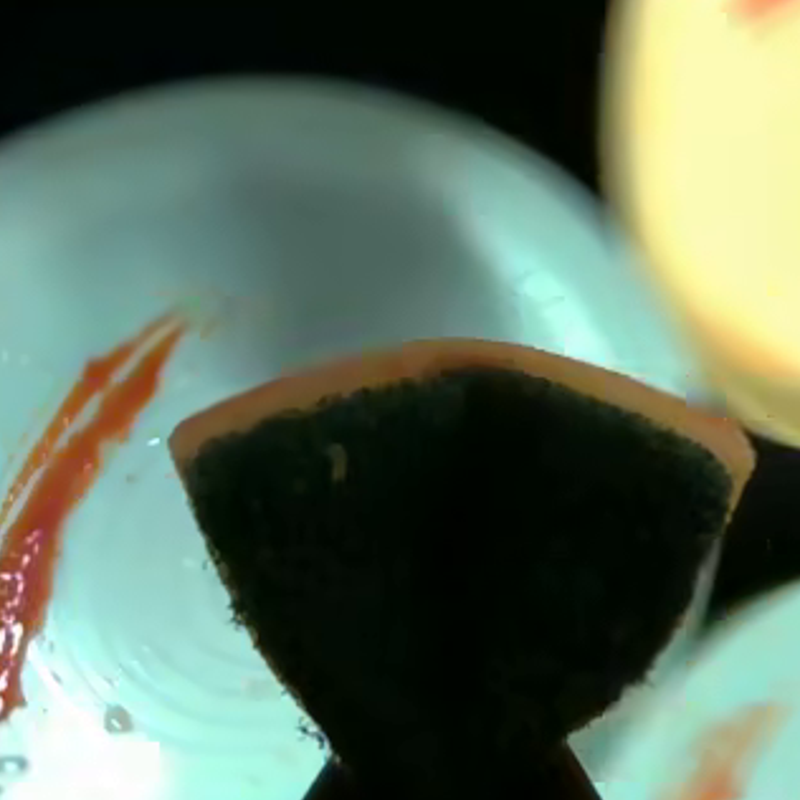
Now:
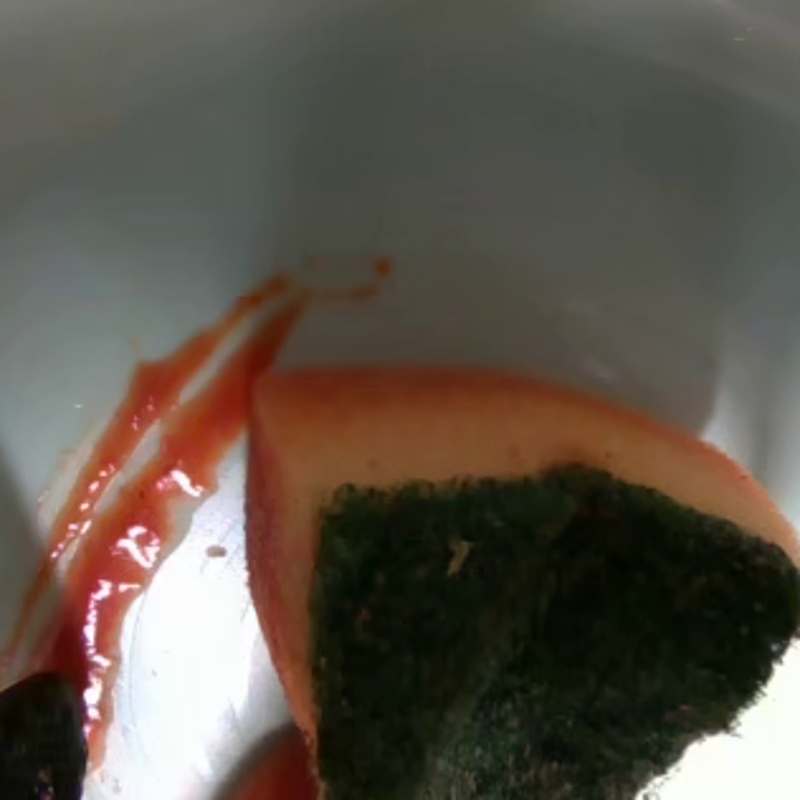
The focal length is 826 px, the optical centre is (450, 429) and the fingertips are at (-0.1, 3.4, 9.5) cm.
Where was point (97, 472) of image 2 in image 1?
[57, 423]
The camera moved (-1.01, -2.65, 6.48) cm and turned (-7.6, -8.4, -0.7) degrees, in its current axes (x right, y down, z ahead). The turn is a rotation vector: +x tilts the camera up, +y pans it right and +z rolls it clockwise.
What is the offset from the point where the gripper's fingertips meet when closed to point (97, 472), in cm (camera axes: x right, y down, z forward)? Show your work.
In image 1: (57, 423)
Lens distortion: small
Without the rotation = (57, 423) rotated by (7.6, 8.4, 0.7) degrees = (195, 312)
Shift in y = 312 - 472 = -160 px
Pixels from centre = 312 - 429 = -117 px
Depth = (focal length * move down - pixels from centre * move ahead) / shift = (826 * (-2.65) - (-117) * 6.48) / (-160) = (-2188.9 - (-758.16)) / (-160) = -1430.74 / (-160) = 8.9 cm
Right of the camera = (x - centre x) * depth / focal length = (97 - 450) * 8.9 / 826 = -3.8 cm
Down from the camera = (y - centre y) * depth / focal length = (472 - 429) * 8.9 / 826 = 0.5 cm
From the fingertips = (right, down, depth) - fingertips = (-3.8, 0.5, 8.9) - (-0.1, 3.4, 9.5) = (-3.7, -2.9, -0.6) cm
Between the fingers? no
